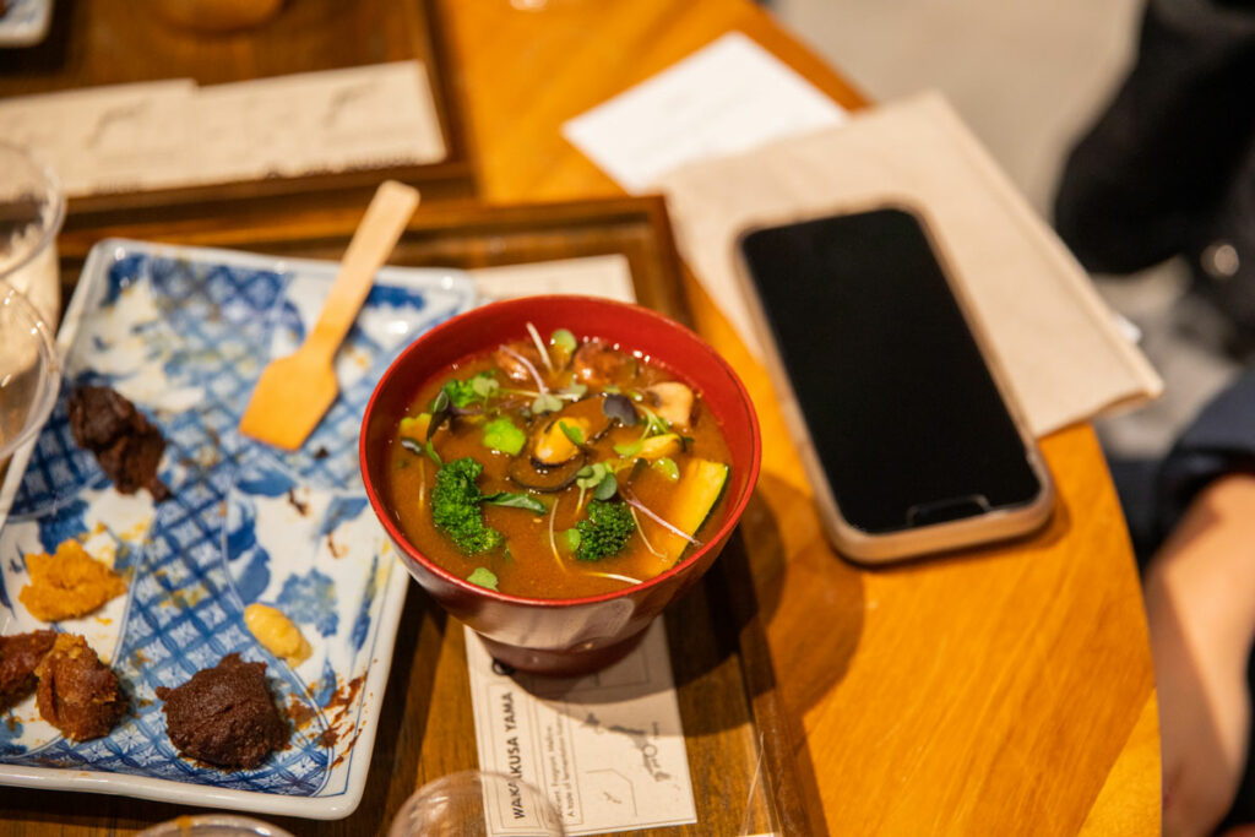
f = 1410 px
[request] Does the phone case near (815,469) measure less than 10 cm from side to side?
[reply] Yep
[request] Along the viewing direction, how far away is the smartphone near (890,387)?
[reply] About 45.4 cm
[request] Estimate the distance from the camera to the wooden spatula near (310,364).
[reply] About 44.5 cm
[request] The folded cloth near (959,218) is how far from the phone case near (815,469)?
[reply] About 13.5 cm
